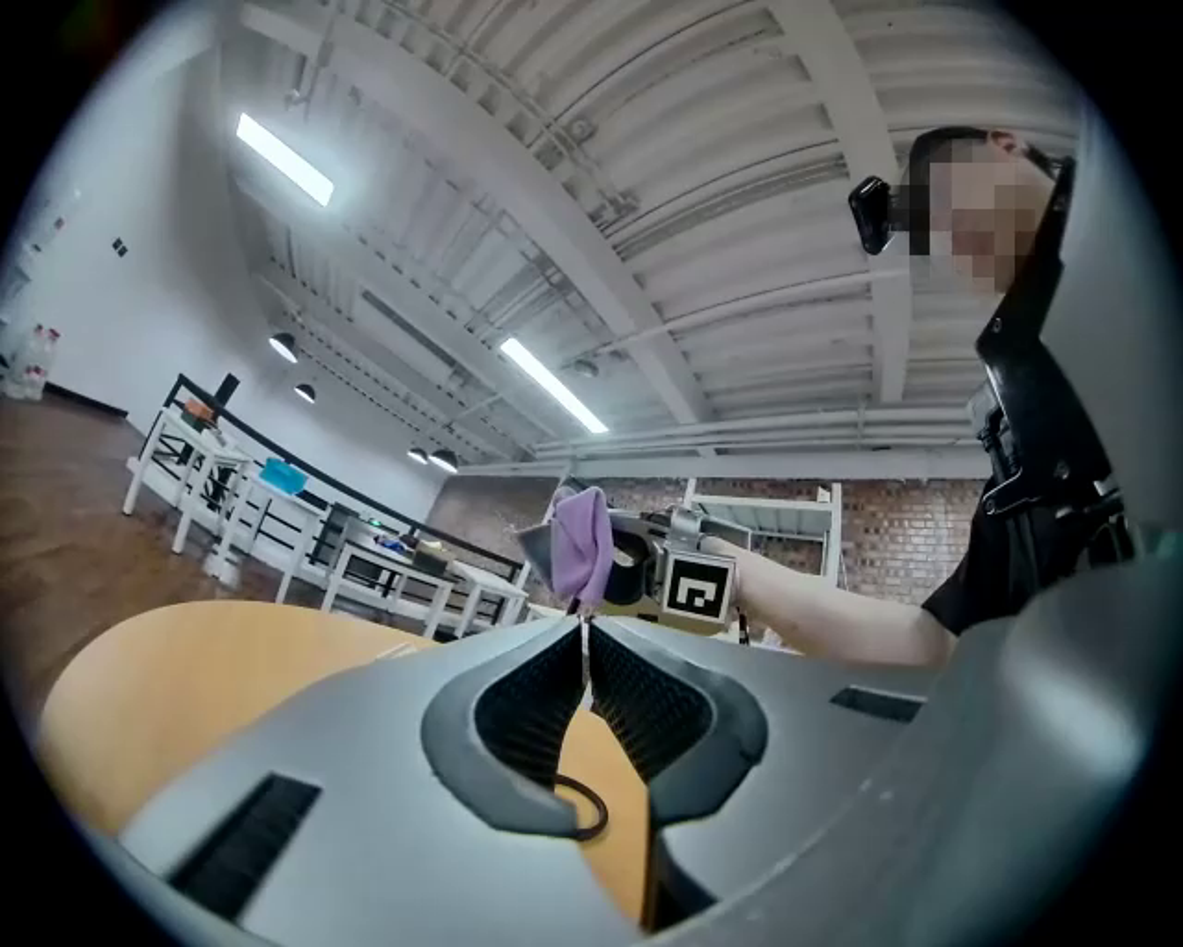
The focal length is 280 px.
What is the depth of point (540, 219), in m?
1.202
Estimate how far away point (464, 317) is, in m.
2.520
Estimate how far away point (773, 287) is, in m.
1.380
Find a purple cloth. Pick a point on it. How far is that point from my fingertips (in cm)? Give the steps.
Where the fingertips would meet: at (606, 599), depth ≈ 11.0 cm
Purple cloth: at (581, 528), depth ≈ 27.0 cm
Forward = object depth - fingertip depth = 27.0 - 11.0 = 16.0 cm
Right of the fingertips ≈ -1.4 cm
Down from the fingertips ≈ 0.3 cm
Straight-line distance = sqrt(forward^2 + right^2 + down^2) = sqrt(16.0^2 + (-1.4)^2 + 0.3^2) = 16.1 cm
